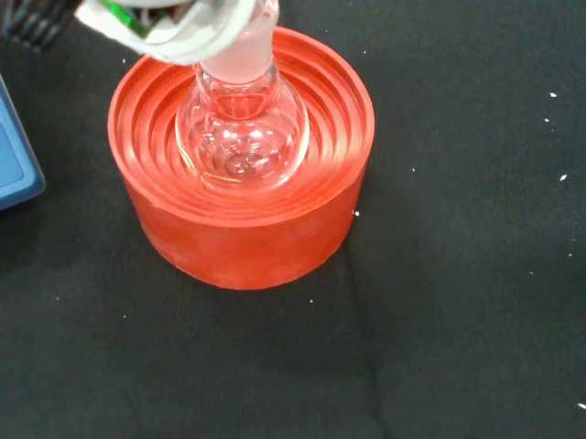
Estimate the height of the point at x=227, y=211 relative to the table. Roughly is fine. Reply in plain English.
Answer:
Relative to the table, the height of the point at x=227, y=211 is 4 cm.
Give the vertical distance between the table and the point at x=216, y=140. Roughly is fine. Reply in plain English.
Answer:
The point at x=216, y=140 is 5 cm above the table.
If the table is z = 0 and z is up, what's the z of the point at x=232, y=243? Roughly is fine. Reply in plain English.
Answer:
Relative to the table, the height of the point at x=232, y=243 is 4 cm.
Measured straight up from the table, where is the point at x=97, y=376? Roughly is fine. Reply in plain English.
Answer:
Measured up from the table, the point at x=97, y=376 is at 0 cm.
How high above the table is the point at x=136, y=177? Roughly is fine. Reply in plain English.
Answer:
The point at x=136, y=177 is 4 cm above the table.
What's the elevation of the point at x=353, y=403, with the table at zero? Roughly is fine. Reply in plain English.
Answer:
The point at x=353, y=403 is 0 cm above the table.
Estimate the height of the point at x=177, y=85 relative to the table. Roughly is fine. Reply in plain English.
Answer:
Measured up from the table, the point at x=177, y=85 is at 4 cm.
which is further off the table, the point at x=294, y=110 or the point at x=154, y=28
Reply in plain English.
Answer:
The one that's higher is the point at x=154, y=28.
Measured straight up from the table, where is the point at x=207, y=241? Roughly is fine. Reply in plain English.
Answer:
Measured up from the table, the point at x=207, y=241 is at 4 cm.
